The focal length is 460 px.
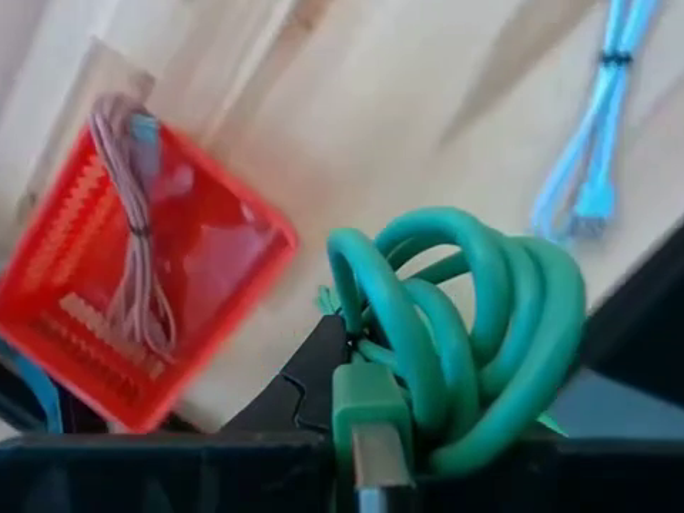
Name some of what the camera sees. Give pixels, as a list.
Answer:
- coiled green USB cable (463, 342)
- pink cable (137, 231)
- red basket (163, 271)

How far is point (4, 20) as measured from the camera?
25.2 cm

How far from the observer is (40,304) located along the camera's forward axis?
26.3cm

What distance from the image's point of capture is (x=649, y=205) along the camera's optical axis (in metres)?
0.25

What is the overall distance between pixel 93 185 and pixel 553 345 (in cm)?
24.3

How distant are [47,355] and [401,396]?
260mm

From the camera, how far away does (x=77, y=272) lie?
28.1cm

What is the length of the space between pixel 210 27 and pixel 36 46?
0.11 meters

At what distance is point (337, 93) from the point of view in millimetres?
250

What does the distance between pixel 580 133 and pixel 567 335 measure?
8.31 inches

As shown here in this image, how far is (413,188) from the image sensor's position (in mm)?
260

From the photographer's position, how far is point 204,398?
1.016 feet

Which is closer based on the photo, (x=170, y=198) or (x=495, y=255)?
(x=495, y=255)

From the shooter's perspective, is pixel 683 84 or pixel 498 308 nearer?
pixel 498 308

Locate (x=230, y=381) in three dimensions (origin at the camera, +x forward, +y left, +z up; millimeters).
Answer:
(303, 75, -83)

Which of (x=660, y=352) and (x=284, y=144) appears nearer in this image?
(x=284, y=144)

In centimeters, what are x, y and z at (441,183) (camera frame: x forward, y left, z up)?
(25.9, -5.4, 4.0)

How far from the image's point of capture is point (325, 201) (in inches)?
10.48
